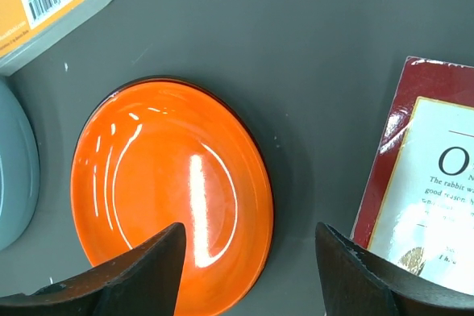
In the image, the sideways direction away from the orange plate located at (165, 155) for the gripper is right.
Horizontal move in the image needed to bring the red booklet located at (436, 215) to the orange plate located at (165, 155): left.
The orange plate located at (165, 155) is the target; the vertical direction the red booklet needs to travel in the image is up.
